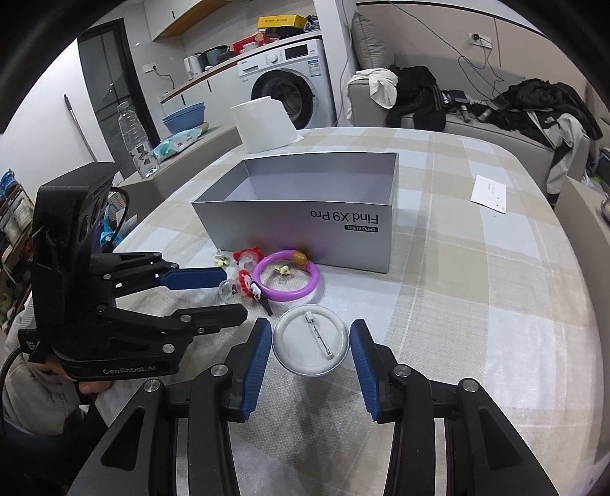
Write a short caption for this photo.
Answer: Two grippers at work over a table in a home.
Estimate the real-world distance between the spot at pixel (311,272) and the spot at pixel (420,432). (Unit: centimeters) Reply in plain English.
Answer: They're about 14.9cm apart.
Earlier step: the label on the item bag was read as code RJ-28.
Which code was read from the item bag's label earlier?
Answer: RJ-28
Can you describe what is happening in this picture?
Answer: A black gripper with blue-lined jaws holds a round white disc with a pin on it, while a second gripper reaches in from the left near some small trinkets and an open grey box.
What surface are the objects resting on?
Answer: They are on a table covered with a pale checked cloth.
